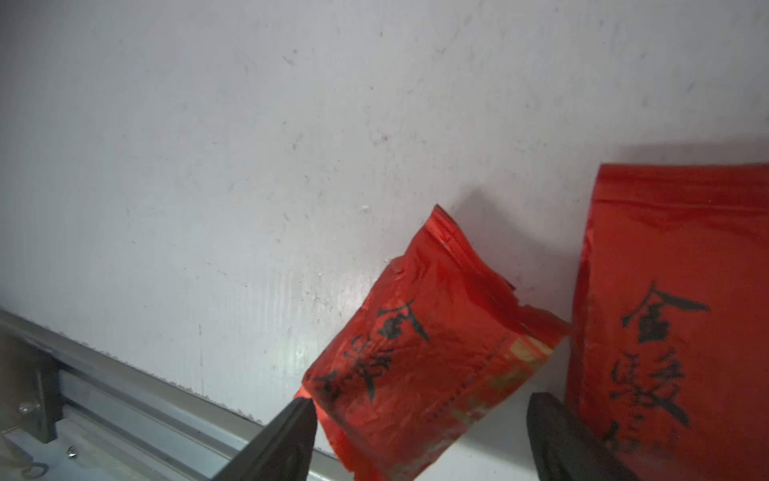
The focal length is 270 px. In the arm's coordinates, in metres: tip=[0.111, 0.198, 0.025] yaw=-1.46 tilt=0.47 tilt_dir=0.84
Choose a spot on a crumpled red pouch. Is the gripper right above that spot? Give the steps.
Crumpled red pouch: at (425, 357)
Where the gripper would land: (402, 403)
Error right in the picture: about 0.011 m
Error up in the picture: about 0.023 m
Picture right, in the arm's axes = (cos(yaw), sin(yaw)) = (cos(-1.46), sin(-1.46)) = (0.111, -0.994)
Picture up, in the arm's axes = (-sin(yaw), cos(yaw)) = (0.994, 0.111)
Move = error right * picture right + error up * picture up = 0.011 * (0.111, -0.994) + 0.023 * (0.994, 0.111) = (0.024, -0.008) m
New position = tip + move = (0.111, 0.198) + (0.024, -0.008) = (0.135, 0.190) m
Distance to move = sqrt(0.024^2 + (-0.008)^2) = 0.025 m
Lined up (within 0.02 m)? 0.025 >= 0.02, so no
